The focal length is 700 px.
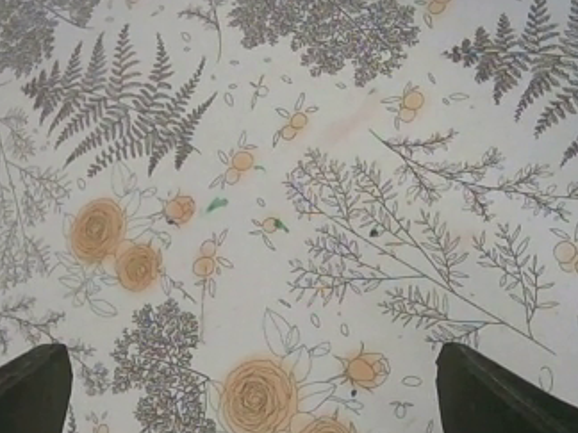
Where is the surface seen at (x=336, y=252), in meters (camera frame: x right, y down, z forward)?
(0.022, 0.018, 0.340)

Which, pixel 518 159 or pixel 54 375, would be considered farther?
pixel 518 159

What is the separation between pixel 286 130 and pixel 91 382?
0.171 meters

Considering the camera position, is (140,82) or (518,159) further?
(140,82)

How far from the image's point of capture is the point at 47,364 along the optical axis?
0.420ft

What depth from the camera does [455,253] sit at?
0.316m

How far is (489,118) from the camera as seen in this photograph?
33.3 cm

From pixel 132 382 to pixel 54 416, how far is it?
235mm

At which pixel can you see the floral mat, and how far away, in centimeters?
(400, 100), 35.5 centimeters

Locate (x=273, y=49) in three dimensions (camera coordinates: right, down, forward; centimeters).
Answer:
(-0.9, -9.3, 39.9)

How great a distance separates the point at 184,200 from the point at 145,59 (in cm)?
10.6

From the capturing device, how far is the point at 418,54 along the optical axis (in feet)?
1.180

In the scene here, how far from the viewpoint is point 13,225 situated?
435 millimetres

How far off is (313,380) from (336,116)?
0.135 m

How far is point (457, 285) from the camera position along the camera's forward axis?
31.1 cm

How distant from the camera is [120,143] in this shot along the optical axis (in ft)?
1.383

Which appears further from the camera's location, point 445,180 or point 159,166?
point 159,166

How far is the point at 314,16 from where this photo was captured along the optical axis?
1.296ft
